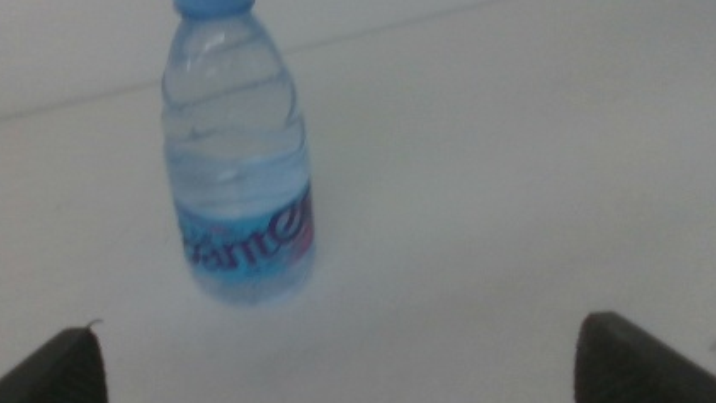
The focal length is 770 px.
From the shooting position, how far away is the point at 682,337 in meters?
0.354

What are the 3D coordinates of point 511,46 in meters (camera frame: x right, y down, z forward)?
(0.113, -0.115, 0.573)

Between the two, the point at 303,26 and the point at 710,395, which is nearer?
the point at 710,395

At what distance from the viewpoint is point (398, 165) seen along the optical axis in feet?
1.520

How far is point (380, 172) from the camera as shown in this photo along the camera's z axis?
18.03 inches

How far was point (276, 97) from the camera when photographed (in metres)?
0.334

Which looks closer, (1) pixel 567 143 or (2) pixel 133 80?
(1) pixel 567 143

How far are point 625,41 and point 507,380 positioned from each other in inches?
13.09

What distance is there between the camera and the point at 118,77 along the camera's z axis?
549 mm

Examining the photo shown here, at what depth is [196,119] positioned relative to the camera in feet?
1.041

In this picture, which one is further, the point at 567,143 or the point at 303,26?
the point at 303,26

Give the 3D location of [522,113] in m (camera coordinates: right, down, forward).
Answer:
(0.107, -0.058, 0.504)

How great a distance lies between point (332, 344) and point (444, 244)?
8.8 cm

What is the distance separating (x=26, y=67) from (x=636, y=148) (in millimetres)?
399

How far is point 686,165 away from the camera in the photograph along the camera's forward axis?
0.452 m

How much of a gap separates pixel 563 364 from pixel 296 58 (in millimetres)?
320

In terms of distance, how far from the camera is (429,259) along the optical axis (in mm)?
398
